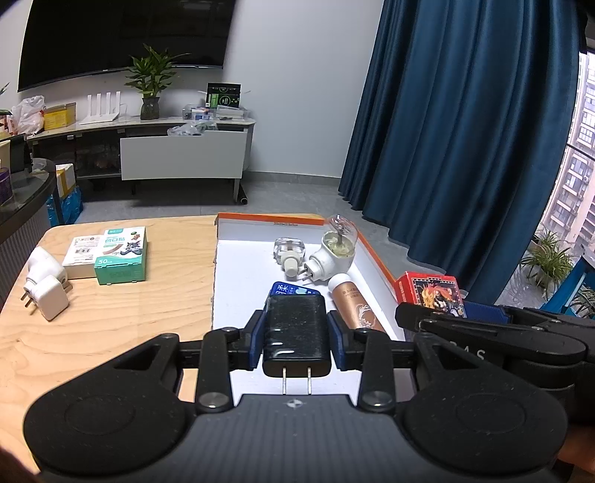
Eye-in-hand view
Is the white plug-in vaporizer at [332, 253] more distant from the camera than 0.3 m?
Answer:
yes
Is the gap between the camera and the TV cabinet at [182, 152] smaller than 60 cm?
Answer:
no
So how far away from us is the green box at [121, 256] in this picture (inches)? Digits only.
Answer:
12.6
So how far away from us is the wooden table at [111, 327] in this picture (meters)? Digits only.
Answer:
0.260
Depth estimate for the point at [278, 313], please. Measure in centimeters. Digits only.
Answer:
14.9
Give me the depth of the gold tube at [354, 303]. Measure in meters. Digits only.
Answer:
0.337
